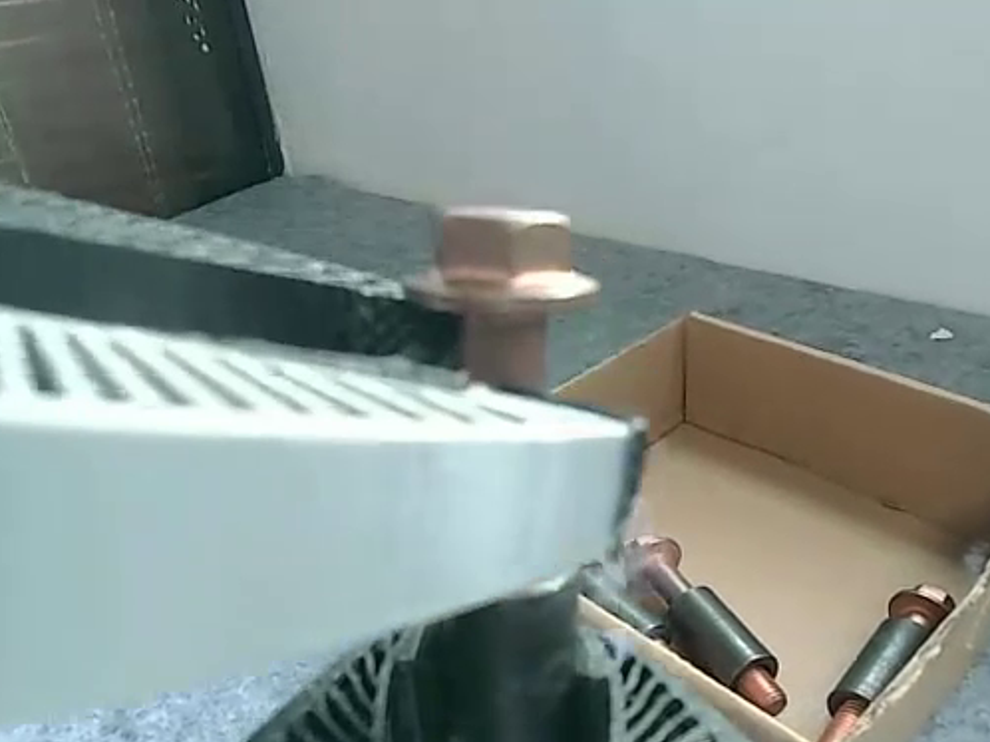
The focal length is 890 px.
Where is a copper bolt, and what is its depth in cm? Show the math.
Location: (501, 271)
Opposite edges: (463, 364), (541, 212)
Span in the image = sqrt((541 - 463)**2 + (364 - 212)**2) = 171 px
True span ~ 2.0 cm
Depth = focal length * true span / span in the image = 890 * 2.0 / 171 = 10.4 cm
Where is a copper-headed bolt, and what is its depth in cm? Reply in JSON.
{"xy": [704, 627], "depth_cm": 26.6}
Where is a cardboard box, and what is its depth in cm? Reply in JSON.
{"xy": [820, 484], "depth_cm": 34.2}
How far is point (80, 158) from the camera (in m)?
0.63
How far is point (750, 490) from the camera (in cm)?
34.4
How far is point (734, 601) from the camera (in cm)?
29.6
